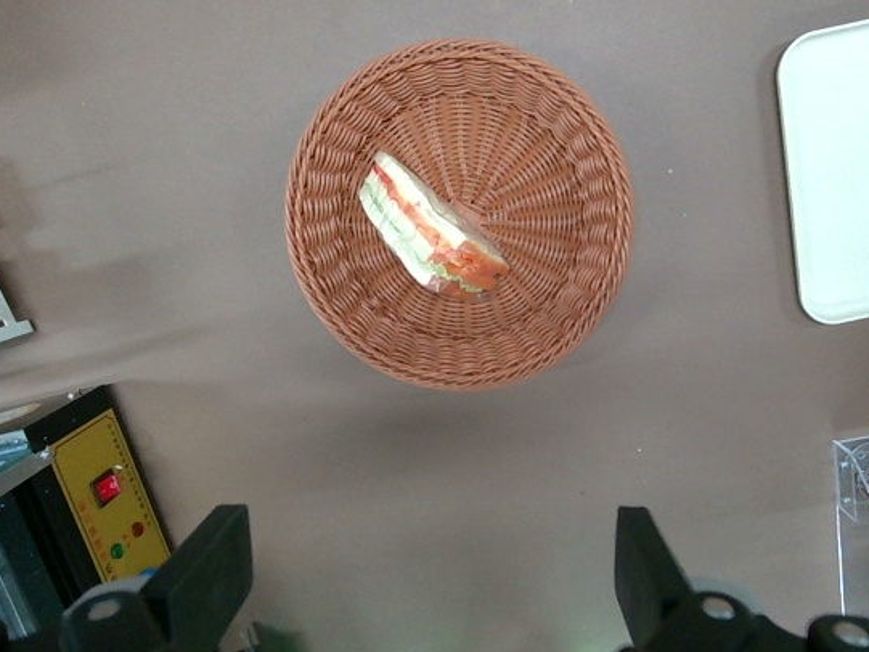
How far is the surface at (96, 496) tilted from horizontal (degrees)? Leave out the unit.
89

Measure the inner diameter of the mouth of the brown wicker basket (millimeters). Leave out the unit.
275

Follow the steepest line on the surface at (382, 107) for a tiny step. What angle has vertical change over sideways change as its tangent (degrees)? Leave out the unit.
49

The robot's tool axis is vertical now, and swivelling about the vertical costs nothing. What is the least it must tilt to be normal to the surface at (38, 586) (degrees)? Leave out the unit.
9

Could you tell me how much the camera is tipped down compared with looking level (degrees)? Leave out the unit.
76

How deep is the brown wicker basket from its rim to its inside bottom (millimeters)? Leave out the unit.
45

